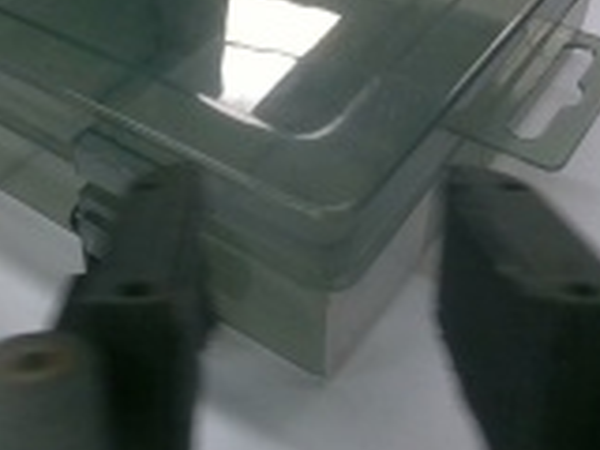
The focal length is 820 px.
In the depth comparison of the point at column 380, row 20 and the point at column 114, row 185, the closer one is the point at column 114, row 185.
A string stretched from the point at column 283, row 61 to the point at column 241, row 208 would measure 0.039 meters.
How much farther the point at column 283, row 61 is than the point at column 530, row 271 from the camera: 0.076 meters.
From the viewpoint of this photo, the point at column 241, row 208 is 0.127 meters away.
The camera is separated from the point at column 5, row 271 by 0.173 meters.
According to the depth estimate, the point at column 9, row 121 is 0.156 meters from the camera.
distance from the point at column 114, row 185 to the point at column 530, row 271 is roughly 0.081 meters
